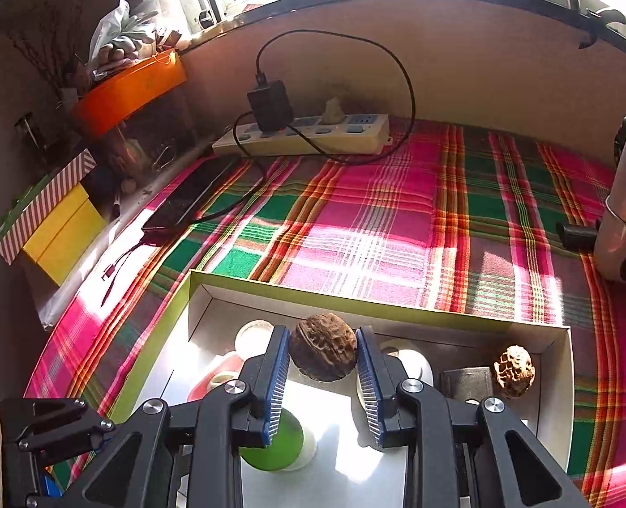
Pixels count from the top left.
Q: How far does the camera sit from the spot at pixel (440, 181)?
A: Looking through the camera, the spot at pixel (440, 181) is about 9.7 in away.
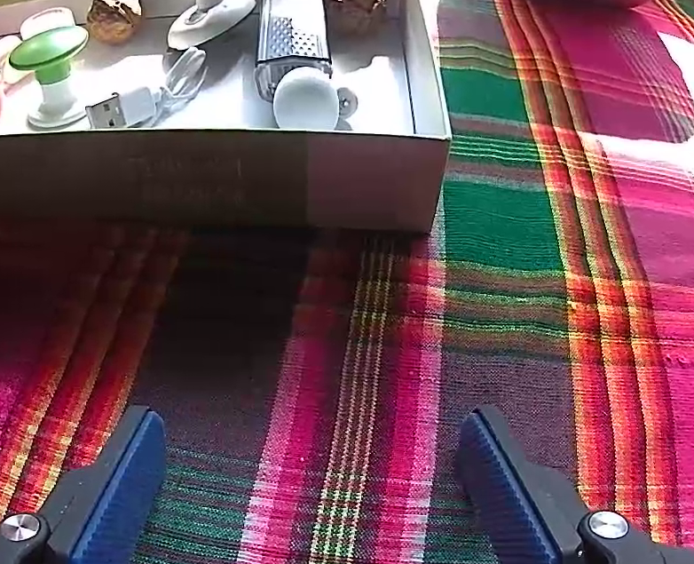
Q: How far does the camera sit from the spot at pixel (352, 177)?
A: Looking through the camera, the spot at pixel (352, 177) is about 5.7 in away.
